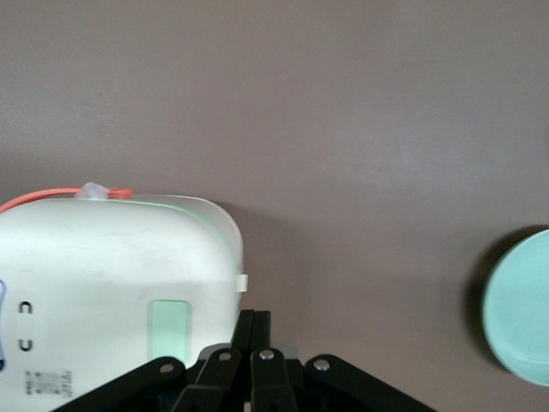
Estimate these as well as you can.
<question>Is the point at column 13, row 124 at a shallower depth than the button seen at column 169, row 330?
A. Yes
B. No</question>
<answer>B.</answer>
